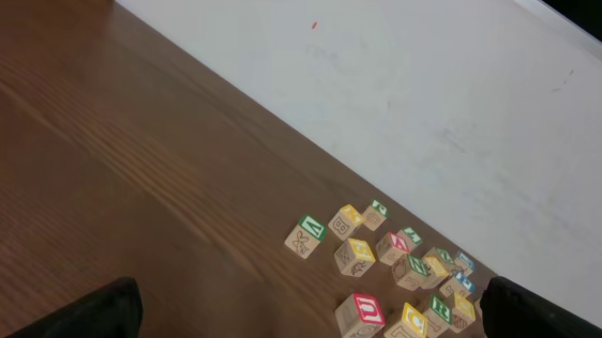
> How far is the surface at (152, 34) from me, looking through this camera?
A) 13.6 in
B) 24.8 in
B
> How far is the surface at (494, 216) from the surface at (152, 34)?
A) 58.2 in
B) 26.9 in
B
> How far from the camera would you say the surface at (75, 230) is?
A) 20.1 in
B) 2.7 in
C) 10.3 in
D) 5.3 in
C
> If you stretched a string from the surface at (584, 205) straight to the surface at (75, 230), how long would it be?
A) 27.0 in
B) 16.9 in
A
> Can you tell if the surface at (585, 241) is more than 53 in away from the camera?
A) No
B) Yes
A
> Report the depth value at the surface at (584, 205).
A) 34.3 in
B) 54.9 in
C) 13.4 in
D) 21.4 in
D
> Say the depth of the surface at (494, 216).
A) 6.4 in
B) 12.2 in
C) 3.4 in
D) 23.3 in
D
